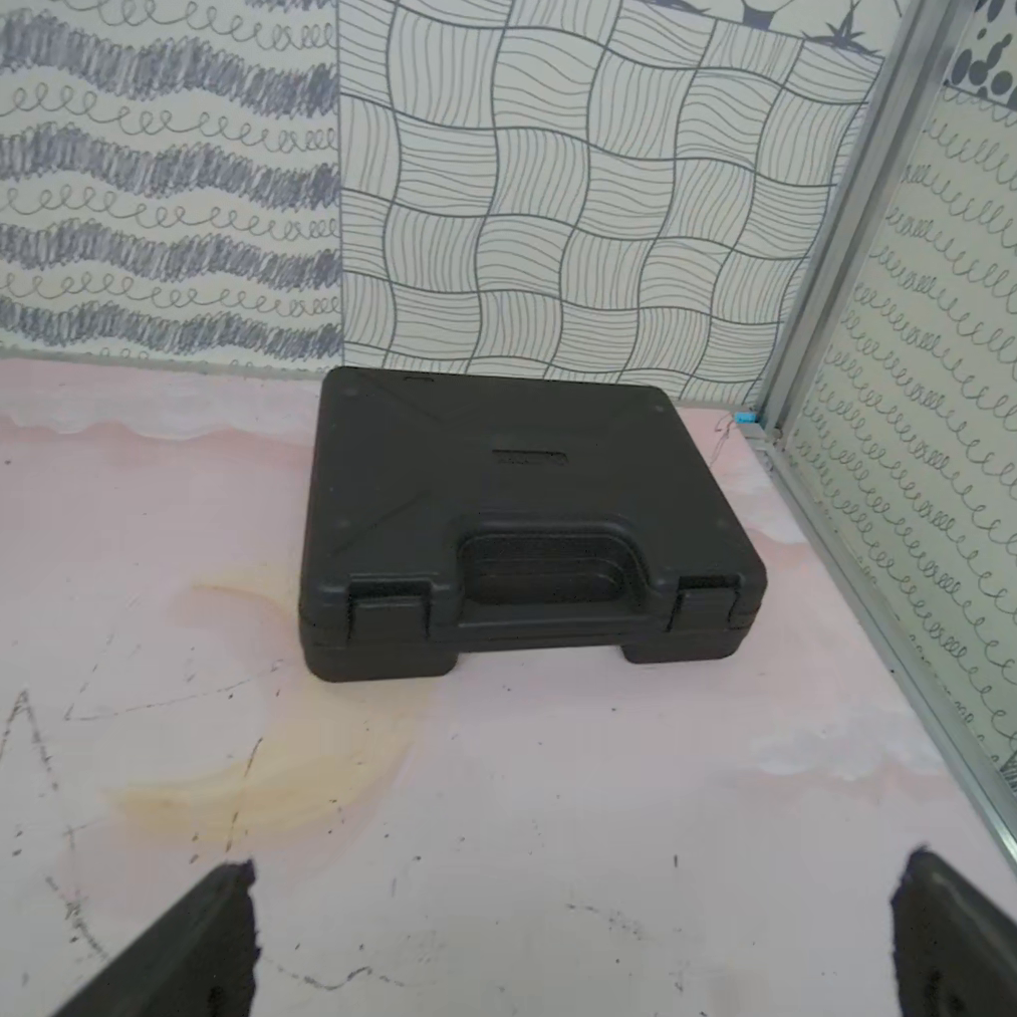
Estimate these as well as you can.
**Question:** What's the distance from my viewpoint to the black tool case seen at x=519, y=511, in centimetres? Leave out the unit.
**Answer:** 34.9

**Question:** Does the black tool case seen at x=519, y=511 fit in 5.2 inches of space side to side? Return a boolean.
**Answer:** false

